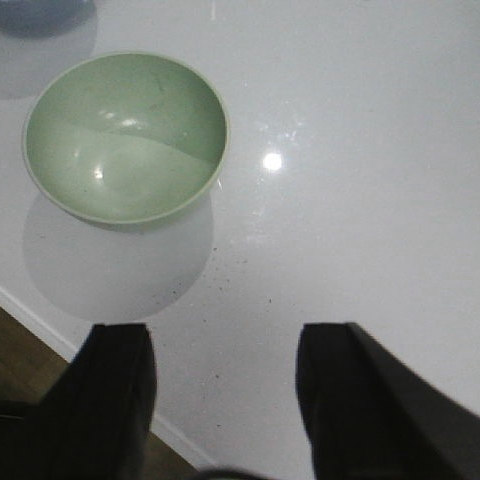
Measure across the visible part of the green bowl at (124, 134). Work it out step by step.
Actual size ≈ 12.8 cm
Edge pixels: (24, 138), (226, 138)
Size in the image = 226 − 24 = 202 px
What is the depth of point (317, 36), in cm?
43.6
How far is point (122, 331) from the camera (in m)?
0.11
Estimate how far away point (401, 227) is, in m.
0.36
